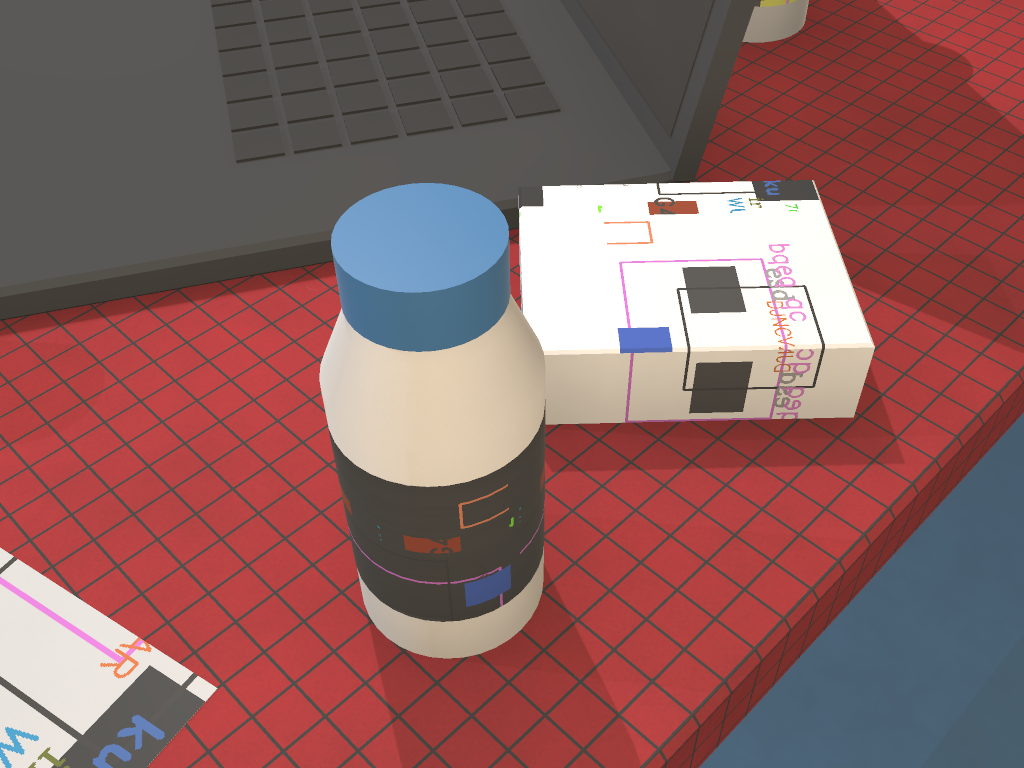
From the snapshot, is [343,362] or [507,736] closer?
[343,362]

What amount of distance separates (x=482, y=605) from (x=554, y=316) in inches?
3.27

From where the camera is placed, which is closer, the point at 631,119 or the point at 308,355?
the point at 308,355

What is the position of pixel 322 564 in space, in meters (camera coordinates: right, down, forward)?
(-0.045, 0.043, 0.258)

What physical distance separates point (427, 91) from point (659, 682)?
0.764 feet

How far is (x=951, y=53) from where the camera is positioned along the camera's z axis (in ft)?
1.385

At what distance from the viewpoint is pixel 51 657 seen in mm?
241

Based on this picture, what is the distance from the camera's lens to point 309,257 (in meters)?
0.332

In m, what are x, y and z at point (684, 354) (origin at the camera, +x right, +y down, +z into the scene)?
(0.043, -0.007, 0.269)

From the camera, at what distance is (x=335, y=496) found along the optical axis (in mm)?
272

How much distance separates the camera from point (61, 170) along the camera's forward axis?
354 mm

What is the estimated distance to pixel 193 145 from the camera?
36.3 cm

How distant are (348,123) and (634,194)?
11.2 centimetres

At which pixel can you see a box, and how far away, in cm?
(690,302), 28.1 cm

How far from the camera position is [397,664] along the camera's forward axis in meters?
0.239

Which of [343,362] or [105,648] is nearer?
[343,362]

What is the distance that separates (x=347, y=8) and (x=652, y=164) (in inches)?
6.12

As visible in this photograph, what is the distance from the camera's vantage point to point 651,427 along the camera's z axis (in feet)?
0.941
